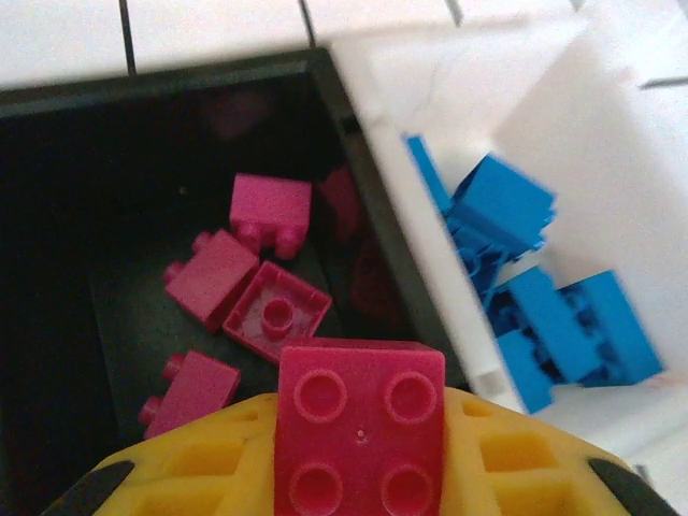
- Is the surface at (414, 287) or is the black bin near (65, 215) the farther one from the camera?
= black bin near (65, 215)
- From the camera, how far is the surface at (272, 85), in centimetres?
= 14.2
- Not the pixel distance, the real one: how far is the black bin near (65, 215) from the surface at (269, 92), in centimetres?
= 8.7
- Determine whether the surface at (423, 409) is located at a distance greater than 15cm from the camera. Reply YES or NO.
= NO
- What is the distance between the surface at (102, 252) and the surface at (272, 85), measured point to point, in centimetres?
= 10.3
